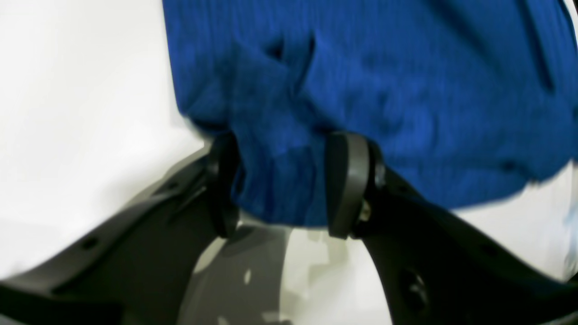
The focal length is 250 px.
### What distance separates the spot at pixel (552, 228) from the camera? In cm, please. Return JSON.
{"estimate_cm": 26.8}

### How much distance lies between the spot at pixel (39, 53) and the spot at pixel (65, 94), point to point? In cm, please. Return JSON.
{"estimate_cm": 1.6}

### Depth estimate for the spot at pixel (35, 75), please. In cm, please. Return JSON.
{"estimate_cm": 8.7}

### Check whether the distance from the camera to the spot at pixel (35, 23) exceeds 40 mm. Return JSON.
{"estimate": true}

